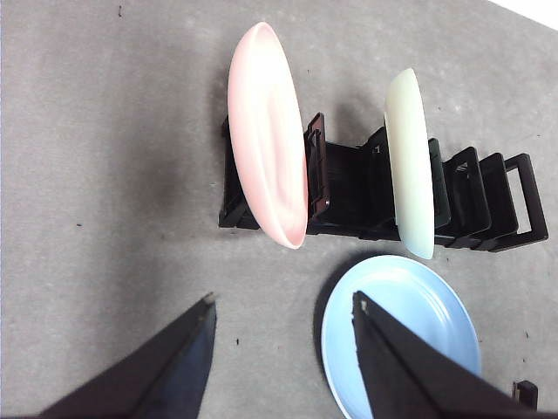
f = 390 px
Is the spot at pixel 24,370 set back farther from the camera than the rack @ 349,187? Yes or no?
no
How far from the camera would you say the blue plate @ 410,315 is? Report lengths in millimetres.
456 millimetres
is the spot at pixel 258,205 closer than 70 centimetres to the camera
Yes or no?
yes
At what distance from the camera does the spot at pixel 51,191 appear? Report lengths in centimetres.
35.7 centimetres
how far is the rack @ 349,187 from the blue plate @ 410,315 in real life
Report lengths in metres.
0.164 metres
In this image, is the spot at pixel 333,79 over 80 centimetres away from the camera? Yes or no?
no
